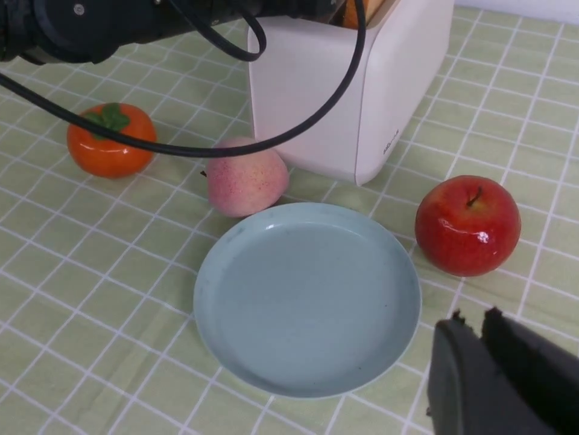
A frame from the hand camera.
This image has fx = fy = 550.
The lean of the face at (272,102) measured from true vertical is 2 deg.
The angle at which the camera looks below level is 50 deg.
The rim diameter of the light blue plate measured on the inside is 17 centimeters.
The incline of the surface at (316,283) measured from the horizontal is 2 deg.
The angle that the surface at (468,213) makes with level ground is 16 deg.
